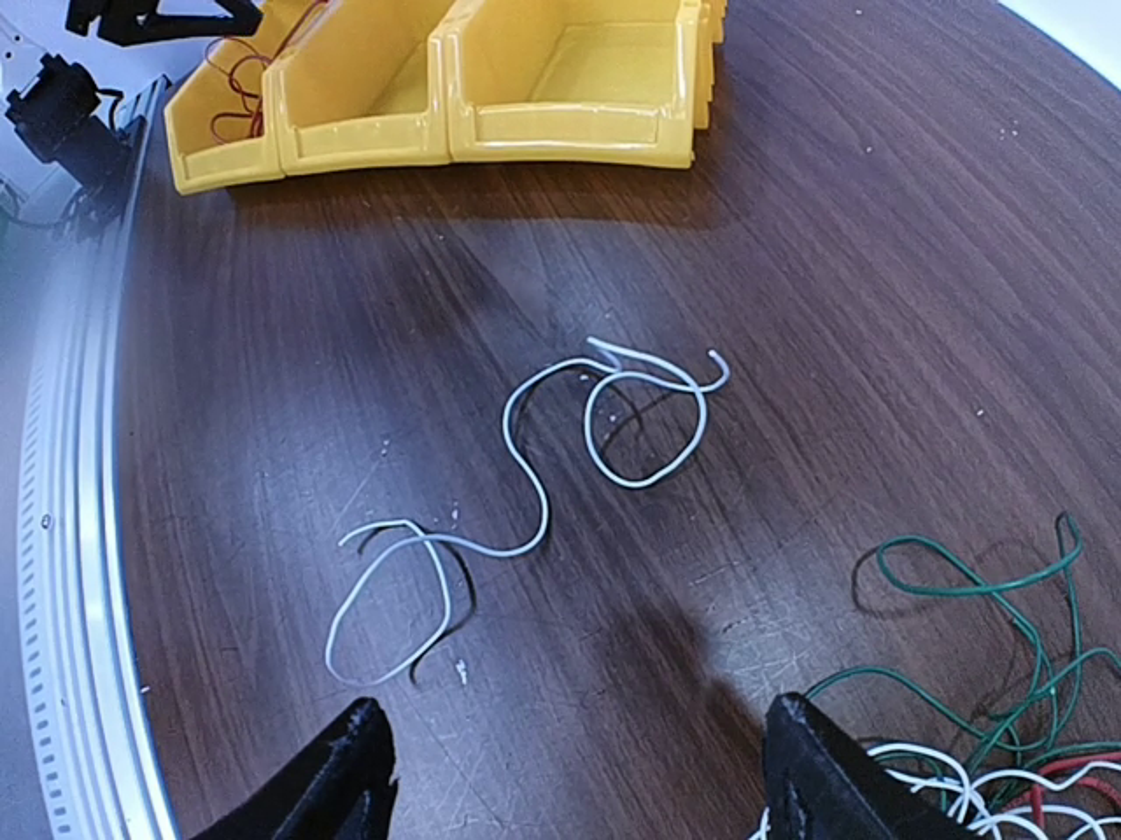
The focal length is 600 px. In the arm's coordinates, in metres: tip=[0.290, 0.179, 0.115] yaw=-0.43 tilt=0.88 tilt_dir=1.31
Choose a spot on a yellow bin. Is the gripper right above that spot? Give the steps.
Yellow bin: pixel (554, 79)
Going straight down, the gripper lands at: (640, 709)
Gap right in the image ≈ -0.029 m
Gap up in the image ≈ 0.336 m
Image right, in the arm's axes = (cos(yaw), sin(yaw)) = (cos(-0.43), sin(-0.43)) = (0.909, -0.417)
Image up, in the arm's axes = (-sin(yaw), cos(yaw)) = (0.417, 0.909)
Move = gap right · image right + gap up · image up = -0.029 · (0.909, -0.417) + 0.336 · (0.417, 0.909) = (0.114, 0.318) m
Target = tip + move = (0.290, 0.179) + (0.114, 0.318) = (0.404, 0.497) m
Distance to move = √(0.114² + 0.318²) = 0.338 m
Lined up (within 0.02 m)? 0.338 ≥ 0.02, so no
